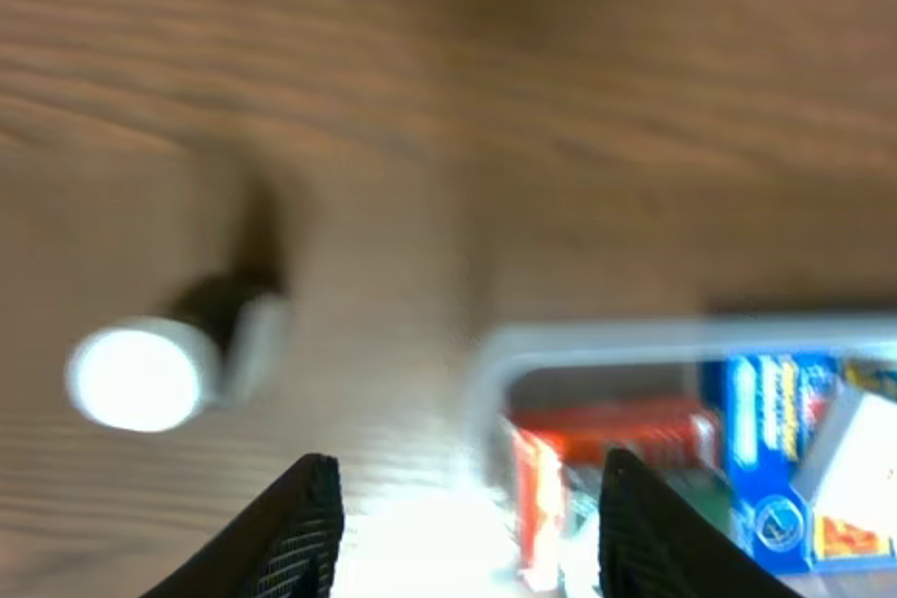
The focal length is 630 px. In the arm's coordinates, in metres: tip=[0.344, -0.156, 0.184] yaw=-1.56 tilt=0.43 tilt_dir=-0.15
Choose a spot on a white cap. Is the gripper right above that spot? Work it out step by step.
White cap: at (145, 364)
Going straight down, the gripper lands at: (421, 323)
Gap right in the image ≈ -0.080 m
Gap up in the image ≈ 0.002 m
Image right, in the arm's axes = (cos(yaw), sin(yaw)) = (cos(-1.56), sin(-1.56)) = (0.011, -1.000)
Image up, in the arm's axes = (-sin(yaw), cos(yaw)) = (1.000, 0.011)
Move = gap right × image right + gap up × image up = -0.080 × (0.011, -1.000) + 0.002 × (1.000, 0.011) = (0.001, 0.080) m
New position = tip + move = (0.344, -0.156) + (0.001, 0.080) = (0.345, -0.076) m
Length of the move = √(0.001² + 0.080²) = 0.080 m
Lined up (within 0.02 m)? 0.080 ≥ 0.02, so no
